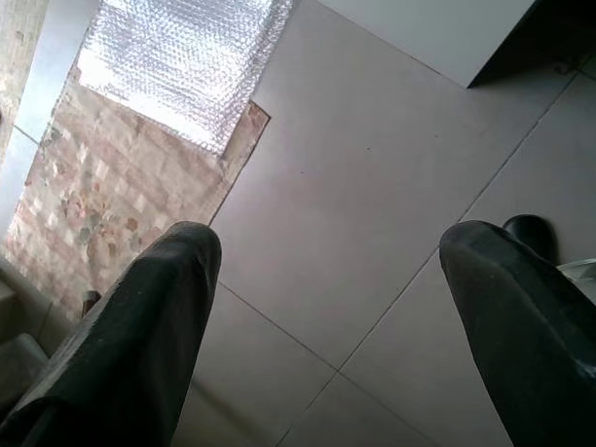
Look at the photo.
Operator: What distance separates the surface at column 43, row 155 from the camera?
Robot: 82.6 centimetres
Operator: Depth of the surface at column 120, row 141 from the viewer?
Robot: 75.0 centimetres
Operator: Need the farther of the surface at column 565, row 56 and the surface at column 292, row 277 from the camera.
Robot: The surface at column 292, row 277
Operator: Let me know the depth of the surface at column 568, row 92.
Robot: 51.5 centimetres
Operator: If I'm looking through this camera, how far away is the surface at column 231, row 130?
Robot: 66.7 centimetres
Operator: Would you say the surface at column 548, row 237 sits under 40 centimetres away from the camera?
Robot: Nope
